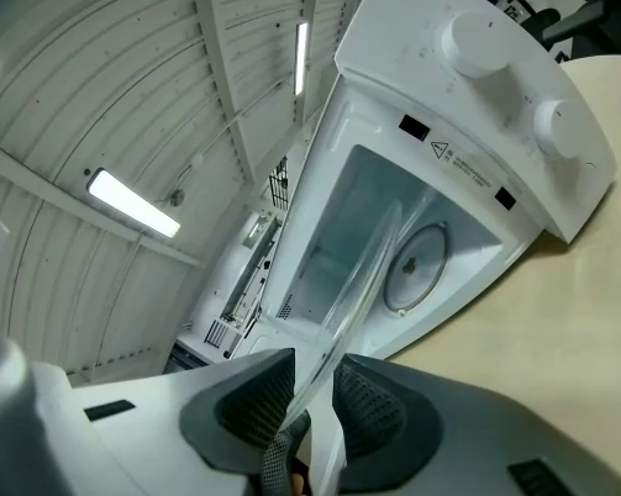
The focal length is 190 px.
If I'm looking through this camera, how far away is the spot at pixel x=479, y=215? 0.14 meters
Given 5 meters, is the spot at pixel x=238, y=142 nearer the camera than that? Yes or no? yes
